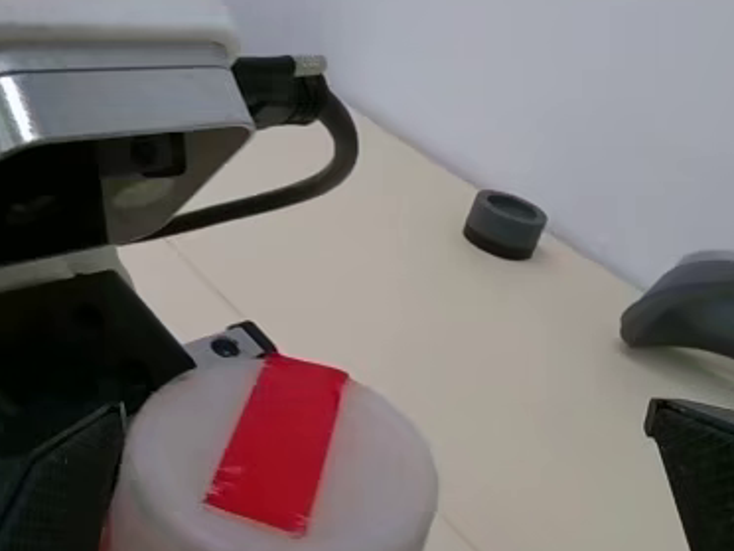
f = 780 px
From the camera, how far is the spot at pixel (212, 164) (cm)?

11.5

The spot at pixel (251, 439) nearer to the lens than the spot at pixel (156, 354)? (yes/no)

Yes.

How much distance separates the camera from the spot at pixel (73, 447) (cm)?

7.9

